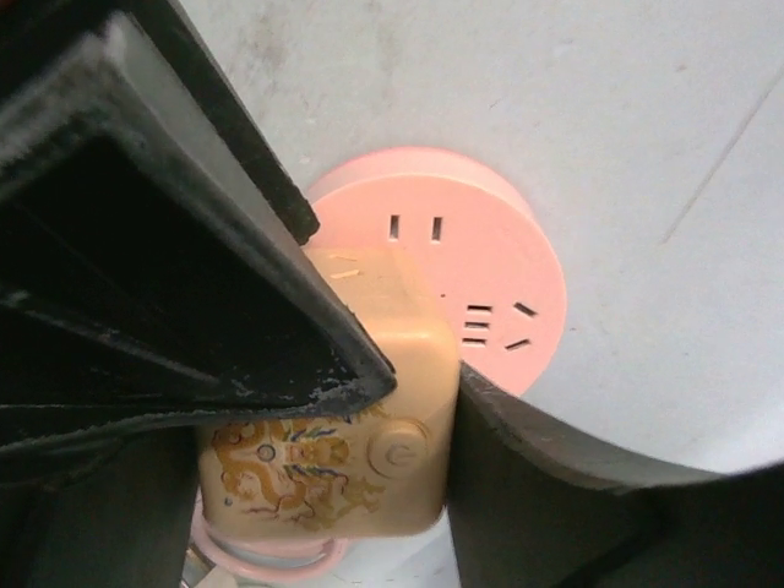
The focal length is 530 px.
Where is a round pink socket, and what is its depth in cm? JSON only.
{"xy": [414, 199], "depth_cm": 15.1}
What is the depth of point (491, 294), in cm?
16.4
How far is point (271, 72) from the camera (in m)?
0.167
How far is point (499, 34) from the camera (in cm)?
15.5
